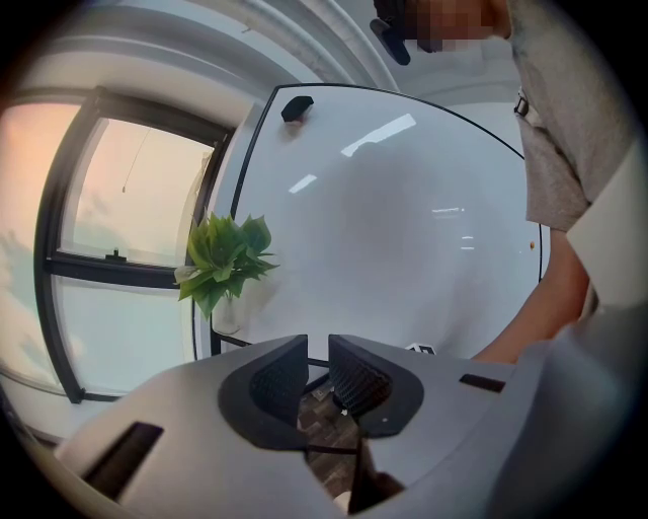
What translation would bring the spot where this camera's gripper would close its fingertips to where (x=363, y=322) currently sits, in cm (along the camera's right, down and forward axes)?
(9.3, 10.1, 23.8)

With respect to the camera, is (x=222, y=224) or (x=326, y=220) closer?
(x=222, y=224)

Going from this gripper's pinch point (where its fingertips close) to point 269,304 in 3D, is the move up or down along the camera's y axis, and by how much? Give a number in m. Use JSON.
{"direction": "down", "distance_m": 0.062}

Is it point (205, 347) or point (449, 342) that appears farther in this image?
point (205, 347)

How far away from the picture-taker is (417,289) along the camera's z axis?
34.0 cm

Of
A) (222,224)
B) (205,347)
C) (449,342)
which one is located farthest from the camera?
(205,347)

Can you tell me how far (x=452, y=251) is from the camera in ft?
1.100

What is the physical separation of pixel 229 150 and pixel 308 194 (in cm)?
69.7

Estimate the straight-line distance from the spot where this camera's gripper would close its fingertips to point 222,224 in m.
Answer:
0.232

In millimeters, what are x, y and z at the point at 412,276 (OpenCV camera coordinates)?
(221, 42, 342)

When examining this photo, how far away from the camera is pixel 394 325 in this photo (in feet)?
1.122

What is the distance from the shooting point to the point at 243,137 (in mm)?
422

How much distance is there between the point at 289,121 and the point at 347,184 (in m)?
0.260

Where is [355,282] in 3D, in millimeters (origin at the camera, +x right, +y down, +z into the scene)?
(79, 55, 352)

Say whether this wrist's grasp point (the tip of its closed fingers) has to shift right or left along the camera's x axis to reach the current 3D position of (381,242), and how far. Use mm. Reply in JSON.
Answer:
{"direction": "right", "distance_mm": 132}

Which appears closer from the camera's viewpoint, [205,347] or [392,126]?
[392,126]

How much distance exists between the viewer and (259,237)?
28.1cm

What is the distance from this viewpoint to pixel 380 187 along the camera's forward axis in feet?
1.158

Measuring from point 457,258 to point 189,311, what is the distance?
116.3 centimetres

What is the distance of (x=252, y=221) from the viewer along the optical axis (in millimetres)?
276

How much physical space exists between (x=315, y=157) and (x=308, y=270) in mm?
300

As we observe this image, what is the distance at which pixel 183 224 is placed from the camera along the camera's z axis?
0.639m

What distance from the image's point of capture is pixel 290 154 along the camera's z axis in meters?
0.373

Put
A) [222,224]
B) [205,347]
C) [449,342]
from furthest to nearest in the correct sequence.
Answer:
[205,347]
[449,342]
[222,224]

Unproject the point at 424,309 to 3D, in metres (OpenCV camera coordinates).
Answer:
(0.261, 0.129, 0.337)

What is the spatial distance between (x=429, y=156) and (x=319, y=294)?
1.650ft

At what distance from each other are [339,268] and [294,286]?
0.387ft
